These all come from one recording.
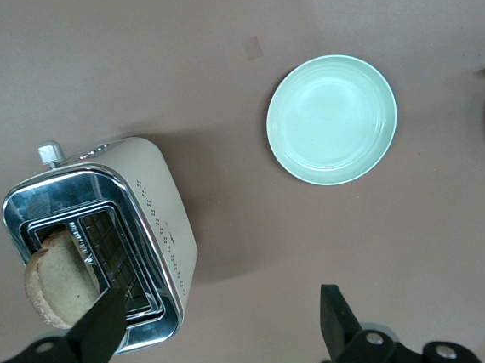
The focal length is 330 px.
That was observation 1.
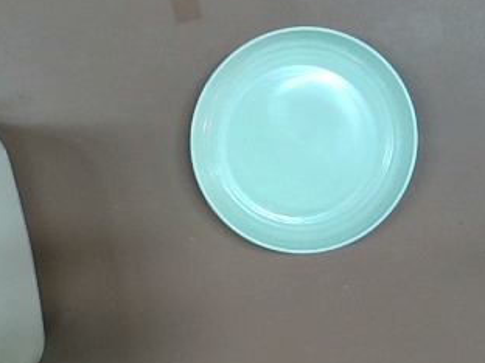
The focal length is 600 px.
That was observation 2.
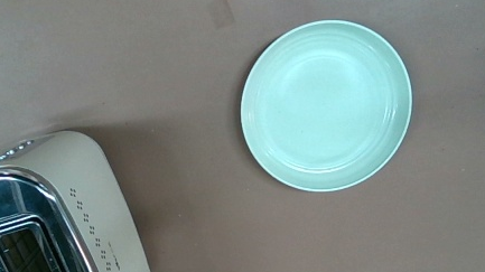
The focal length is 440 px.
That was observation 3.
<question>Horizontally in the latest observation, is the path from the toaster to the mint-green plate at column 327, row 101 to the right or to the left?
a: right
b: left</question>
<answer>a</answer>
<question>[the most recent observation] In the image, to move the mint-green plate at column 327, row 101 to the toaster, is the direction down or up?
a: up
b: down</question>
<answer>b</answer>
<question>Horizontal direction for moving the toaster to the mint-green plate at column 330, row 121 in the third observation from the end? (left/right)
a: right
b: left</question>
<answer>a</answer>
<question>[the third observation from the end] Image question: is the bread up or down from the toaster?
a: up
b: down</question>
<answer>b</answer>
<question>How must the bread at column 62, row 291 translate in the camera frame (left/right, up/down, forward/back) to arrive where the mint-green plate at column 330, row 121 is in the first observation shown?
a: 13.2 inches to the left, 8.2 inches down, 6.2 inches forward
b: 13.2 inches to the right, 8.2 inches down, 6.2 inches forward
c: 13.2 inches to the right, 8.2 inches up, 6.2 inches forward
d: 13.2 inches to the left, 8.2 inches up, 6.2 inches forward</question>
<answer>c</answer>
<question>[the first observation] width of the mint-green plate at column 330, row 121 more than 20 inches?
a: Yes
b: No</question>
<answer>b</answer>
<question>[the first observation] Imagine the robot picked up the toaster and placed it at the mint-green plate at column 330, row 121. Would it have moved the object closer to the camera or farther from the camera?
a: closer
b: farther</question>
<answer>b</answer>
